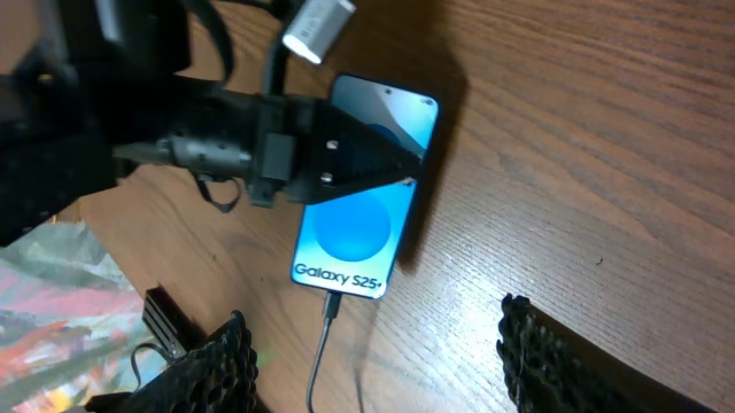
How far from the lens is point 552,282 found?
24.3 cm

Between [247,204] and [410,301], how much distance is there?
0.227 metres

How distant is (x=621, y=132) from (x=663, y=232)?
0.060m

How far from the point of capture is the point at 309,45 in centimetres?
21.5

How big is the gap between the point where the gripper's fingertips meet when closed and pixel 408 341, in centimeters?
23.9

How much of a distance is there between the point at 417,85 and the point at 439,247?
0.126m

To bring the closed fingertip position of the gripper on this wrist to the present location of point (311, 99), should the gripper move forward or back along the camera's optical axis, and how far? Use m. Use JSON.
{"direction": "forward", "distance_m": 0.125}

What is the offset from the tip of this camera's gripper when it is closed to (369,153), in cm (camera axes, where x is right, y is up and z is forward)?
(0.3, 6.8, 14.4)

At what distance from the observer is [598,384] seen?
0.057 meters

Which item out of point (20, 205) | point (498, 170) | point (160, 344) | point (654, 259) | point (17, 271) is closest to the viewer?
point (20, 205)

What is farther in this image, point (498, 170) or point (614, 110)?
point (498, 170)

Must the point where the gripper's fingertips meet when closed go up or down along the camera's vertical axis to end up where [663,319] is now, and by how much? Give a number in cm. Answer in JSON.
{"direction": "down", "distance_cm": 3.1}

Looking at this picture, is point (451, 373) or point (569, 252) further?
point (451, 373)

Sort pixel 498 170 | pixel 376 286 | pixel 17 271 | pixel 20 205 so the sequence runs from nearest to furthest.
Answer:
pixel 20 205
pixel 498 170
pixel 376 286
pixel 17 271

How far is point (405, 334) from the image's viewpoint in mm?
318

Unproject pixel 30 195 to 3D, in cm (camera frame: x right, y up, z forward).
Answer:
(-16.0, 0.4, 17.7)

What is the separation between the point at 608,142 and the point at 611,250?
0.064 meters

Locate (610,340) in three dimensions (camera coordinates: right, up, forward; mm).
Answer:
(151, -83, 227)

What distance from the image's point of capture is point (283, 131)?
0.210 m

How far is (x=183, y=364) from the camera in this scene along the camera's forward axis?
7.0cm

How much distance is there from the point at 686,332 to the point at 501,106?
0.169 meters

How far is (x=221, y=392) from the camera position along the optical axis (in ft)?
0.255

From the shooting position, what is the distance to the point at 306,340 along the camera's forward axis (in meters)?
0.394

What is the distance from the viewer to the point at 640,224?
212 mm

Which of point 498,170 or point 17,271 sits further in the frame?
point 17,271

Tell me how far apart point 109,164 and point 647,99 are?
0.977 feet

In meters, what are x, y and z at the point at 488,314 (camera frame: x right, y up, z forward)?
(0.091, -0.081, 0.272)
